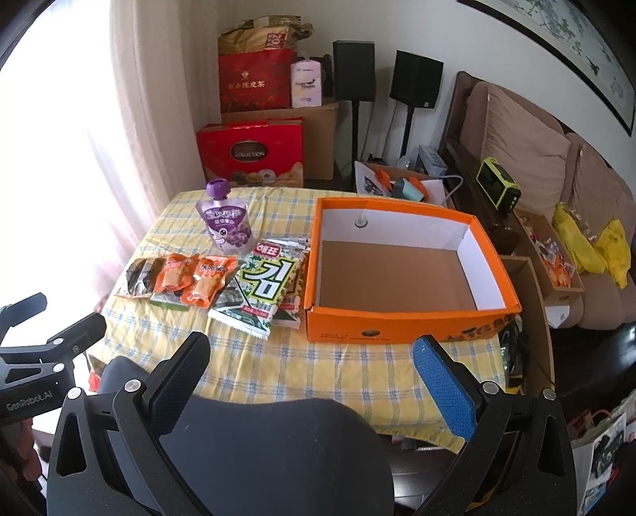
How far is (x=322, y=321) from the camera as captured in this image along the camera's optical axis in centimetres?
22.3

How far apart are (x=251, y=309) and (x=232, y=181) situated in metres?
0.611

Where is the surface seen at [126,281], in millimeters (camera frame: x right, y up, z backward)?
(-307, -30, -321)

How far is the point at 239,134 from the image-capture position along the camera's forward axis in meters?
0.621

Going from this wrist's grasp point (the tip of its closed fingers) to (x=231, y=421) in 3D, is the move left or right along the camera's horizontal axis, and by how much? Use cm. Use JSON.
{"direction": "left", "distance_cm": 7.2}

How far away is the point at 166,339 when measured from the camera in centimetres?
26.2

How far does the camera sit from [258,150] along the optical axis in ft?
2.177

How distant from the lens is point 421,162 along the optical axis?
3.217ft

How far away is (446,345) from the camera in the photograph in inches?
10.14

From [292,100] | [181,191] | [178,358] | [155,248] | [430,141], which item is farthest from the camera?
[430,141]

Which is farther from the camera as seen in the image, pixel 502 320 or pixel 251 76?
pixel 251 76

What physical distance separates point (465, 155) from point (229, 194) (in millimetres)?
864

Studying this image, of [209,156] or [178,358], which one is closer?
[178,358]

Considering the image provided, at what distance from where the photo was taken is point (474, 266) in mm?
307

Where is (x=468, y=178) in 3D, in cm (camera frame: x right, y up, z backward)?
(50.0, 27.3, -63.0)

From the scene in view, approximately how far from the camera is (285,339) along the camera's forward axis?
0.890 ft

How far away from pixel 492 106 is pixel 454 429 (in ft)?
3.534

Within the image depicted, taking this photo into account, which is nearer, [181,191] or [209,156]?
[181,191]

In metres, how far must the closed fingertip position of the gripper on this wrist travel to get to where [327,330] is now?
0.113

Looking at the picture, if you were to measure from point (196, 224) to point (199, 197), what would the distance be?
0.098 m

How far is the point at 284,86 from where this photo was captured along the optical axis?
2.009ft

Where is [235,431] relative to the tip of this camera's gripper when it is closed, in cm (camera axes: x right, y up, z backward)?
(-6.7, -10.9, -3.9)

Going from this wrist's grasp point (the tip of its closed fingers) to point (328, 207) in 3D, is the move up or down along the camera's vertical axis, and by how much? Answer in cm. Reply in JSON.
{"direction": "up", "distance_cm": 11.4}

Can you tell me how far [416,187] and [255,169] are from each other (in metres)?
0.540

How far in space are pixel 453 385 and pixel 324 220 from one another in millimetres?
302

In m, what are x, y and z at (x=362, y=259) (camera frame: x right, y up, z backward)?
(0.073, 0.006, -0.350)

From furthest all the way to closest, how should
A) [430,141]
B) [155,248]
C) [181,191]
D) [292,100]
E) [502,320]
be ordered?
[430,141], [292,100], [181,191], [155,248], [502,320]
